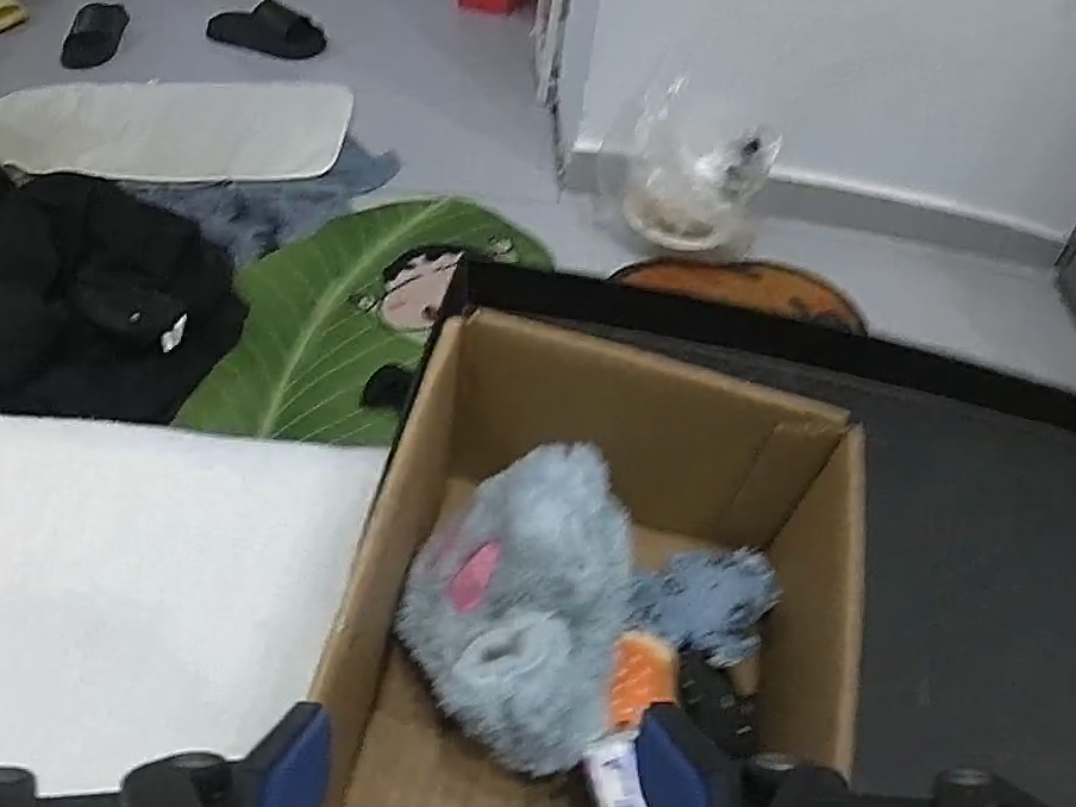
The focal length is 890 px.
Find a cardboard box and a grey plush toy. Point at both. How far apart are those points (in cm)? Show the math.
Cardboard box: at (811, 658), depth ≈ 26.7 cm
Grey plush toy: at (520, 601), depth ≈ 24.9 cm
Difference in the image plane ≈ 9.6 cm
Depth difference = 26.7 - 24.9 = 1.8 cm
Total distance = √(difference in the image plane² + depth difference²) = √(9.6² + 1.8²) = 9.8 cm
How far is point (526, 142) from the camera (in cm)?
128.2
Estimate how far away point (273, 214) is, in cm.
112.9
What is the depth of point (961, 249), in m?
1.249
